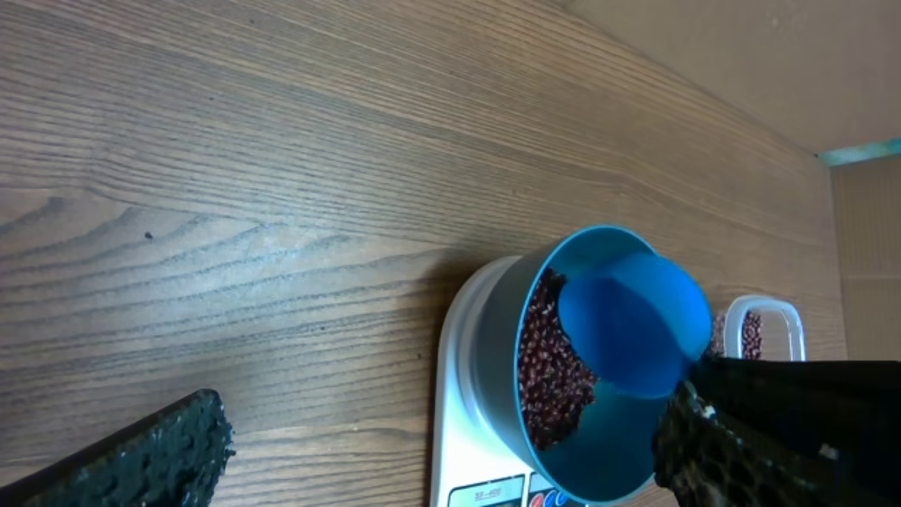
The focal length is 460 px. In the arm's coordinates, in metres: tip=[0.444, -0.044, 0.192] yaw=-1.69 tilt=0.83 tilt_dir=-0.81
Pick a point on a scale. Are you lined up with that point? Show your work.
Scale: at (483, 478)
Where the gripper would land, going straight down: (249, 355)
Error right in the image: about 0.153 m
Error up in the image: about -0.086 m
Image right, in the arm's axes = (cos(yaw), sin(yaw)) = (cos(-1.69), sin(-1.69)) = (-0.119, -0.993)
Image up, in the arm's axes = (-sin(yaw), cos(yaw)) = (0.993, -0.119)
Move = error right * image right + error up * image up = 0.153 * (-0.119, -0.993) + (-0.086) * (0.993, -0.119) = (-0.104, -0.142) m
Target = tip + move = (0.444, -0.044) + (-0.104, -0.142) = (0.340, -0.186) m
Distance to move = sqrt((-0.104)^2 + (-0.142)^2) = 0.176 m
Lined up (within 0.02 m)? 0.176 >= 0.02, so no
